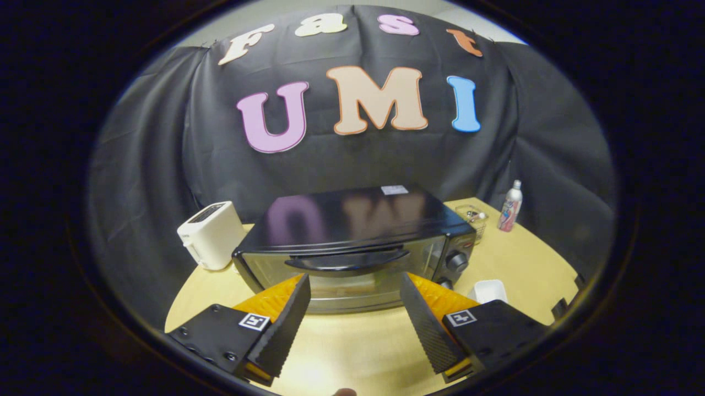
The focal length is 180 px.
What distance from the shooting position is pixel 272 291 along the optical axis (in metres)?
0.103

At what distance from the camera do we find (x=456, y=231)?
0.205 meters

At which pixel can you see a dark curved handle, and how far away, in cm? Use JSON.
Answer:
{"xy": [347, 260], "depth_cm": 19.0}

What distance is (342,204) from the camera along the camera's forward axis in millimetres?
316

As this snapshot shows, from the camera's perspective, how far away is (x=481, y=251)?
1.303ft

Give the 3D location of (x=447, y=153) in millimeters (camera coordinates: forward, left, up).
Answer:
(674, -387, 251)

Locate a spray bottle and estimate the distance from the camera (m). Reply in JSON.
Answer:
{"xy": [511, 207], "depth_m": 0.415}

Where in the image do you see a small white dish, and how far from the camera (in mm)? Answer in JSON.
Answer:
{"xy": [488, 290], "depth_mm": 251}

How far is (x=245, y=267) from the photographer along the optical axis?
0.644 feet

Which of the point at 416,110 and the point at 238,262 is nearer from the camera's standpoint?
the point at 238,262

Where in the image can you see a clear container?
(475, 218)

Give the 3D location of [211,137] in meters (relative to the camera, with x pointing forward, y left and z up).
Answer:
(0.524, 0.615, 0.330)

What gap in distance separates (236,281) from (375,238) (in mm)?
408

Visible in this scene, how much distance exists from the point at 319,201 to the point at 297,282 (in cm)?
23.2

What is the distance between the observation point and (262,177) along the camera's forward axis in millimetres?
637

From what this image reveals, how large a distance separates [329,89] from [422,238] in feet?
2.080

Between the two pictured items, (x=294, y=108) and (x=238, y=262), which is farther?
(x=294, y=108)

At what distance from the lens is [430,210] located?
26.5cm

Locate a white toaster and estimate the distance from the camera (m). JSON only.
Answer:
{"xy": [212, 235], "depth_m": 0.358}

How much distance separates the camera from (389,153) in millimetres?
654

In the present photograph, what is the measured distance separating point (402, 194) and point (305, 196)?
199 mm

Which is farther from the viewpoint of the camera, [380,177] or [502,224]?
[380,177]

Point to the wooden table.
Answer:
[518,264]
